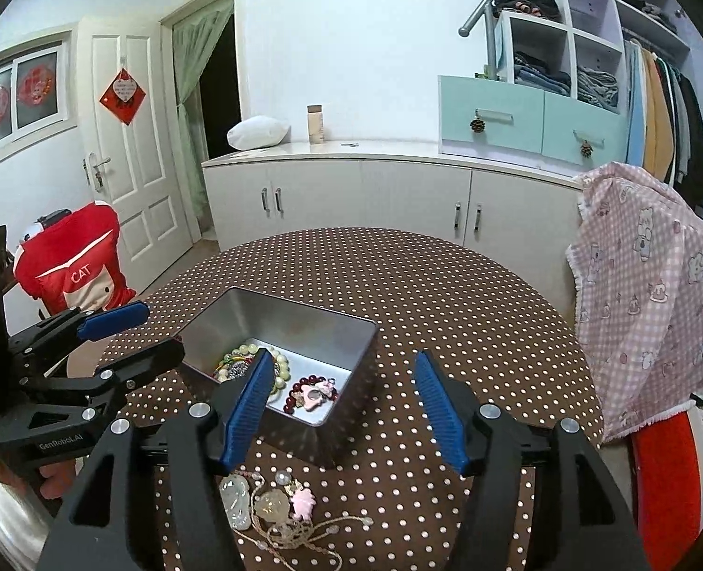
### Of the tin at pixel <297, 313> and the jade pendant at pixel <236, 497>, which has the smaller depth?
A) the jade pendant
B) the tin
A)

### what is distance of the round table at pixel <438, 304> to the camera
A) 4 inches
B) 7 inches
C) 24 inches
D) 13 inches
D)

### Taking 4 inches as the threshold, is the pink charm at pixel <304, 499> beyond it from the camera?
A) No
B) Yes
B)

### I'd like the distance from the camera to the surface at <432, 443>.
A) 7 inches
B) 4 inches
A)

### The round table at pixel <438, 304> and the surface at <166, 395>: distance?
A) 12 inches
B) 24 inches
A)

### the depth at the surface at <166, 395>?
A) 14 inches
B) 9 inches
C) 23 inches
D) 37 inches
B)

### What depth does the camera see the surface at <182, 260> at?
A) 29 inches
B) 48 inches
C) 18 inches
D) 77 inches
D)

